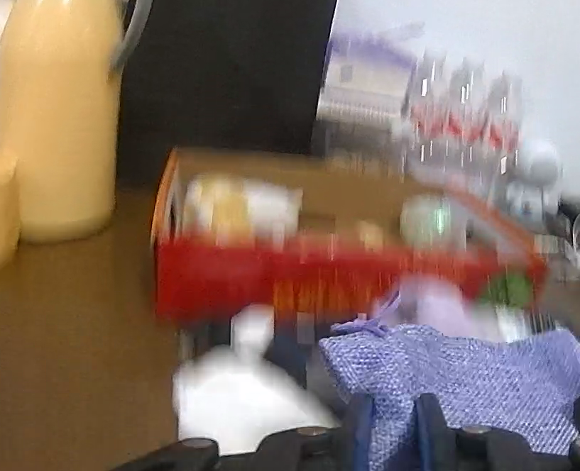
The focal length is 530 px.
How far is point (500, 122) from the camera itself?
71.4cm

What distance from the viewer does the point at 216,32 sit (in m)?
0.585

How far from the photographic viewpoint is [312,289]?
0.386 meters

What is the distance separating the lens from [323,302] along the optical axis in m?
0.392

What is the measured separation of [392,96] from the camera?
0.580 meters

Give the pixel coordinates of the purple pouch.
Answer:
[470,378]

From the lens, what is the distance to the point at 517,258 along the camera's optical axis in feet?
1.321

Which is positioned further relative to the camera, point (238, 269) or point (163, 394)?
point (238, 269)

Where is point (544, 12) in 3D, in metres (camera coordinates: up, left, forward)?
(0.349, -0.365, 0.688)

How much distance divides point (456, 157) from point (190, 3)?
1.365ft

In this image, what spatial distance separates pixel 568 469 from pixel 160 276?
319mm

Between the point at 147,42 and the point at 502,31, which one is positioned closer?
the point at 147,42

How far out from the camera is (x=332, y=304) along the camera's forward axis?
39.4 cm

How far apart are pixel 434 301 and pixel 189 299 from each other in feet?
0.567

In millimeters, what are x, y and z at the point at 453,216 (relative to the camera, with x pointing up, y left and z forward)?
(21, -174, 551)

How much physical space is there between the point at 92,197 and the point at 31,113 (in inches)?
4.17

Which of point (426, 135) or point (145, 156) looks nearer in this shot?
point (145, 156)

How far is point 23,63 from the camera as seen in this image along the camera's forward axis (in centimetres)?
42.3
